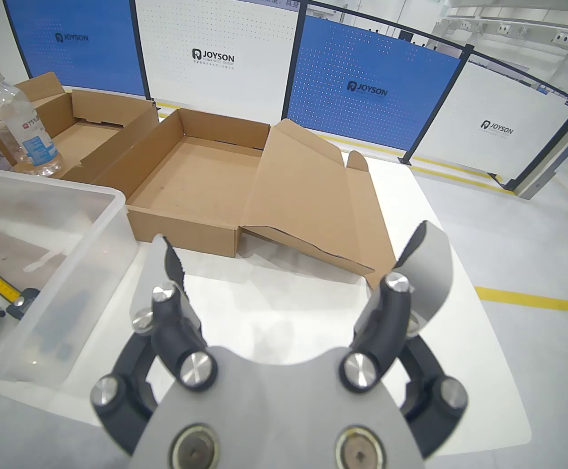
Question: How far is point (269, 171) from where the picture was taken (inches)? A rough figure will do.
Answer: 14 in

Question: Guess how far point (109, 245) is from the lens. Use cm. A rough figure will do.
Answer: 23 cm

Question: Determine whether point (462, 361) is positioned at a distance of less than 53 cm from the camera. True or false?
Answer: true

